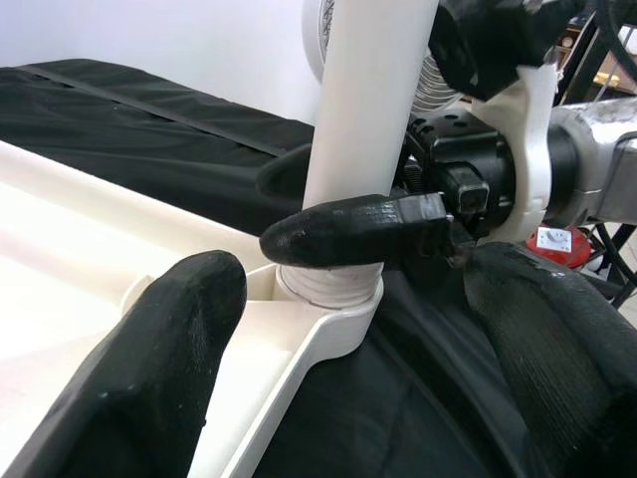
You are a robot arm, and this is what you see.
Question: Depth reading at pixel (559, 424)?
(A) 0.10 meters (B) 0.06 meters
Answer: B

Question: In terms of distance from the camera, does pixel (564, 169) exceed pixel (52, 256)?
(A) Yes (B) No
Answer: B

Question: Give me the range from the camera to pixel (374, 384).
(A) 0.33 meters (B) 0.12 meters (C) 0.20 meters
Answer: C

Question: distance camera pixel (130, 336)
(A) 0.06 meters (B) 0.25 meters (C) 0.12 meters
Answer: A

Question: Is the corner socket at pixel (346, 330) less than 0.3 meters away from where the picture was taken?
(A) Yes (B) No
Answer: A

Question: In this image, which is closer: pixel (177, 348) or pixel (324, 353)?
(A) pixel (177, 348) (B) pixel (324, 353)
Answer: A

